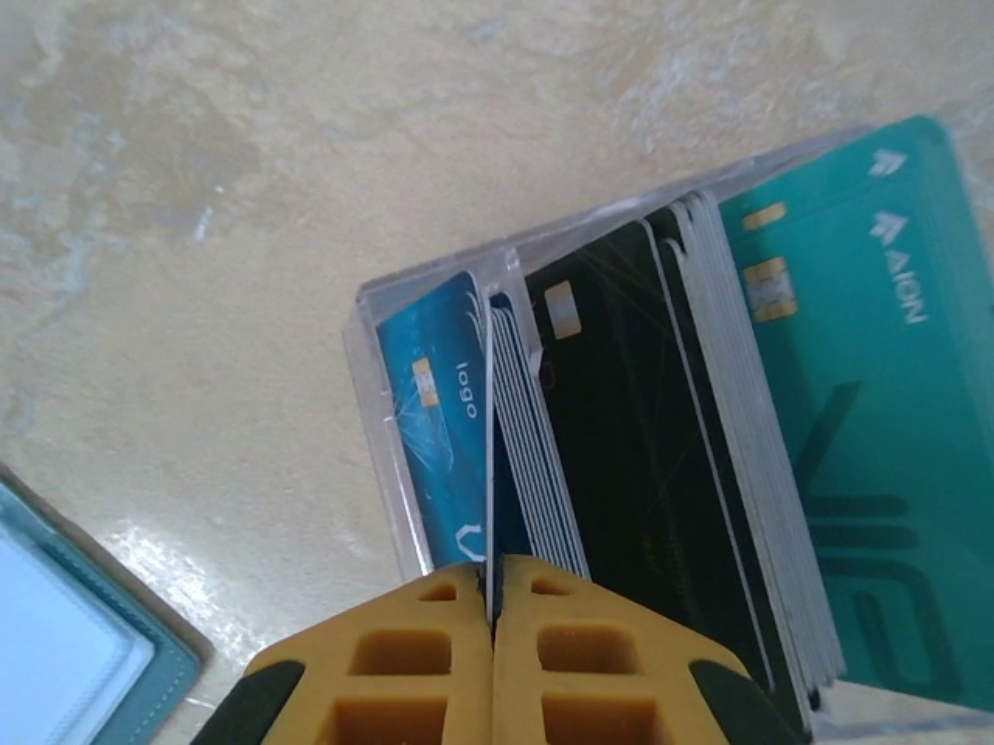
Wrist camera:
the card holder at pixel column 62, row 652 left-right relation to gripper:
left
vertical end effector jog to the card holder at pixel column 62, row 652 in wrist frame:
down 76 mm
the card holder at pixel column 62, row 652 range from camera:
170 mm
